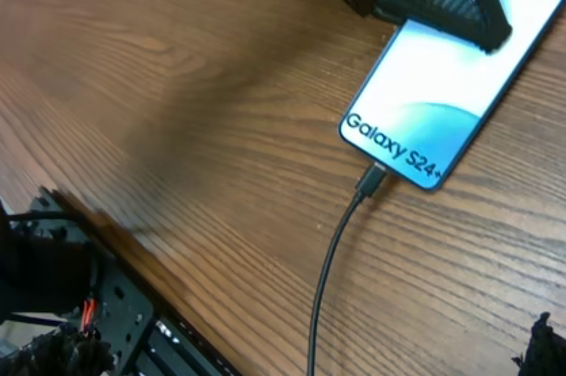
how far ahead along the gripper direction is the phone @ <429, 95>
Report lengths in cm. Something like 20.4 centimetres.
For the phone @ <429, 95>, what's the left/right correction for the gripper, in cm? From here, 7.2 centimetres to the right.
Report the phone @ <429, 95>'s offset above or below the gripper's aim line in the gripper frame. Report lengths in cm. A correction of 1.1 centimetres up.
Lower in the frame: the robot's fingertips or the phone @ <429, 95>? The robot's fingertips are lower in the frame.
